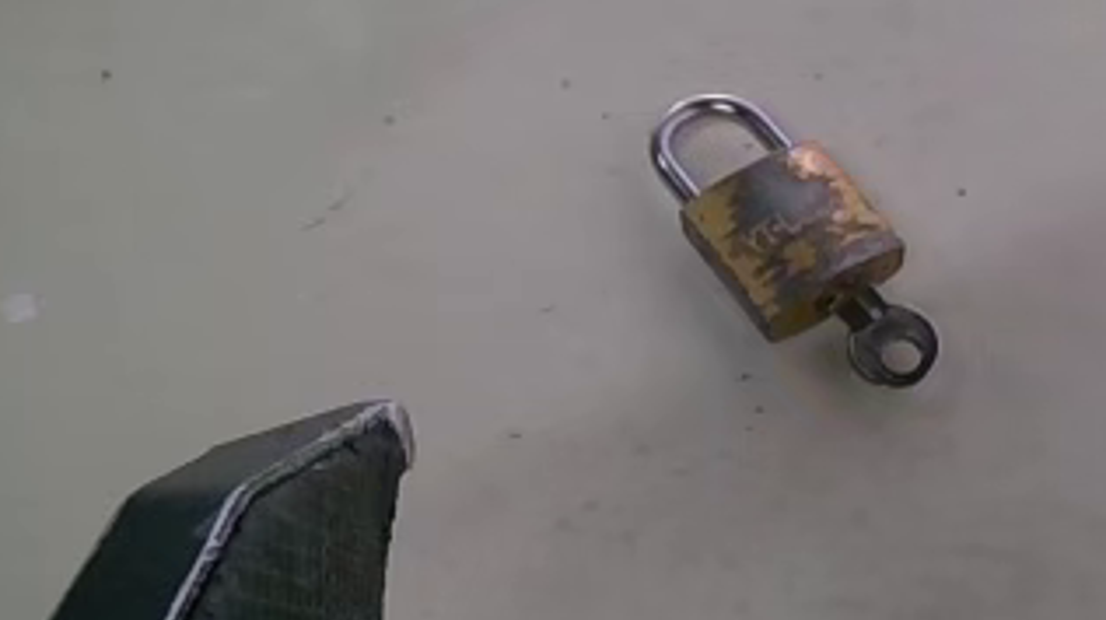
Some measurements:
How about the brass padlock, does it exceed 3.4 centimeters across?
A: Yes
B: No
B
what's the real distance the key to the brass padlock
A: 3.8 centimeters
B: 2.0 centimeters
B
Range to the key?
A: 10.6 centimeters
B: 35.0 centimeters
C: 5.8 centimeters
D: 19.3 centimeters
D
